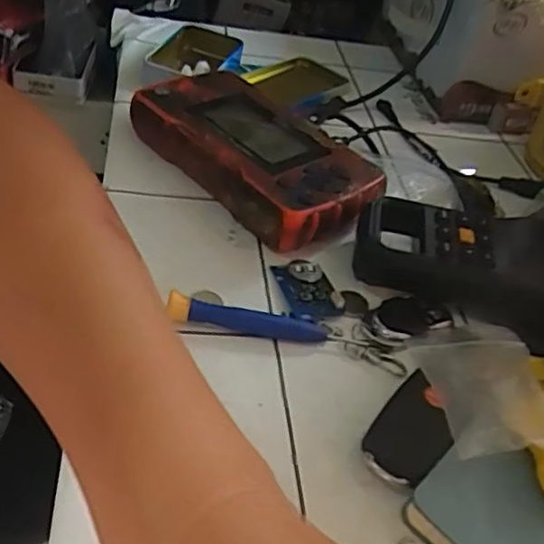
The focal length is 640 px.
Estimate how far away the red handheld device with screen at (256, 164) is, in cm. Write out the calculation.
Endpoints: (139, 89), (353, 226)
Actual size ≈ 17.7 cm
Apparent size = √((353 − 139)² + (226 − 89)²) = 254 px
Depth = focal length × actual size ÷ apparent size = 640 × 17.7 ÷ 254 = 44.6 cm
